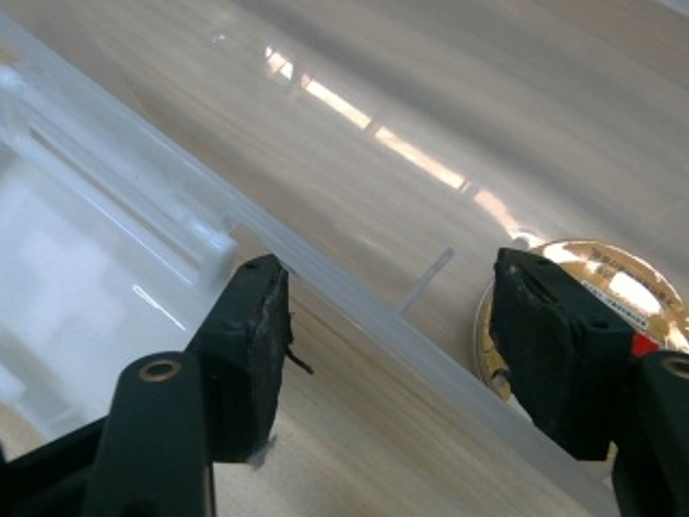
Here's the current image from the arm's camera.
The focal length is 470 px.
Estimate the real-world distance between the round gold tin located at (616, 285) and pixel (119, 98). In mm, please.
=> 205 mm
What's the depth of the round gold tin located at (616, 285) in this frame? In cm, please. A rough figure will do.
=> 14 cm
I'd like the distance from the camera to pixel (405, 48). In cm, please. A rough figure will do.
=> 21 cm
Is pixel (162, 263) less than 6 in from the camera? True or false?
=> true
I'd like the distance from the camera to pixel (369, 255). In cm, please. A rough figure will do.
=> 18 cm
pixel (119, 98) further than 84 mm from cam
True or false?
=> true
